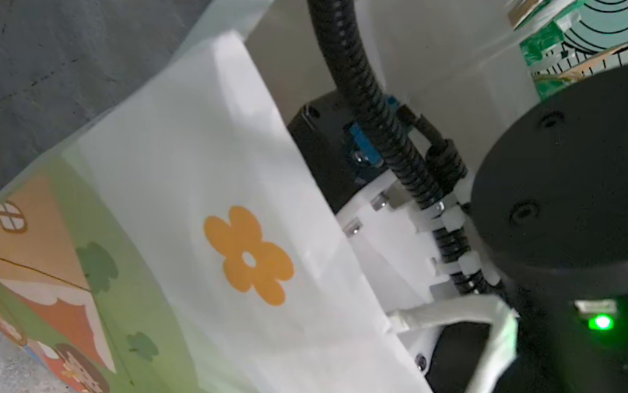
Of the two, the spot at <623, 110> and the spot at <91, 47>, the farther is the spot at <91, 47>.
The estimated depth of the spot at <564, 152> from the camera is ten centimetres.
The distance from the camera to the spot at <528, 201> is ten centimetres.
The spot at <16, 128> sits thirty-four centimetres from the camera.
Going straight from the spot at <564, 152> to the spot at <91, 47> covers thirty-four centimetres.
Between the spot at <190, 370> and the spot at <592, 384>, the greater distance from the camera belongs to the spot at <190, 370>.
